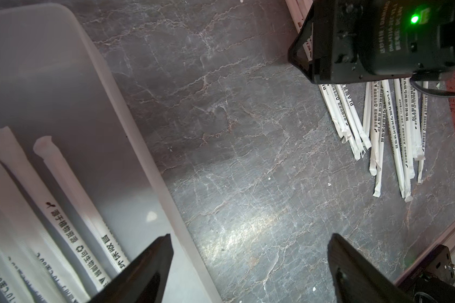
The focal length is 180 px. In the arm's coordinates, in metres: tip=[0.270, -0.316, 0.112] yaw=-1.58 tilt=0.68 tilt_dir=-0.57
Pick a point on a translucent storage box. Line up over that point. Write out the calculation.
Translucent storage box: pixel (137, 137)
Spot straight below the gripper: (209, 202)
Gap right in the picture ≈ -0.067 m
Gap up in the picture ≈ 0.059 m
Picture right, in the arm's axes = (cos(yaw), sin(yaw)) = (cos(-1.58), sin(-1.58)) = (-0.009, -1.000)
Picture up, in the arm's axes = (-sin(yaw), cos(yaw)) = (1.000, -0.009)
Move = gap right × picture right + gap up × picture up = -0.067 × (-0.009, -1.000) + 0.059 × (1.000, -0.009) = (0.060, 0.066) m
Target = tip + move = (0.270, -0.316) + (0.060, 0.066) = (0.330, -0.250) m
Length of the move = √(0.060² + 0.066²) = 0.089 m
Lined up already (within 0.02 m)? 0.089 ≥ 0.02, so no
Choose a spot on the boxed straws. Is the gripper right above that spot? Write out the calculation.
Boxed straws: pixel (79, 196)
Spot straight below the gripper: (209, 202)
Gap right in the picture ≈ -0.104 m
Gap up in the picture ≈ 0.014 m
Picture right, in the arm's axes = (cos(yaw), sin(yaw)) = (cos(-1.58), sin(-1.58)) = (-0.009, -1.000)
Picture up, in the arm's axes = (-sin(yaw), cos(yaw)) = (1.000, -0.009)
Move = gap right × picture right + gap up × picture up = -0.104 × (-0.009, -1.000) + 0.014 × (1.000, -0.009) = (0.015, 0.104) m
Target = tip + move = (0.270, -0.316) + (0.015, 0.104) = (0.285, -0.212) m
Length of the move = √(0.015² + 0.104²) = 0.105 m
Lined up (within 0.02 m)? 0.105 ≥ 0.02, so no
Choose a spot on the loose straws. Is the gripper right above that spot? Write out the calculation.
Loose straws: pixel (383, 126)
Spot straight below the gripper: (209, 202)
Gap right in the picture ≈ 0.284 m
Gap up in the picture ≈ 0.093 m
Picture right, in the arm's axes = (cos(yaw), sin(yaw)) = (cos(-1.58), sin(-1.58)) = (-0.009, -1.000)
Picture up, in the arm's axes = (-sin(yaw), cos(yaw)) = (1.000, -0.009)
Move = gap right × picture right + gap up × picture up = 0.284 × (-0.009, -1.000) + 0.093 × (1.000, -0.009) = (0.090, -0.285) m
Target = tip + move = (0.270, -0.316) + (0.090, -0.285) = (0.360, -0.601) m
Length of the move = √(0.090² + (-0.285)²) = 0.299 m
Lined up (within 0.02 m)? 0.299 ≥ 0.02, so no
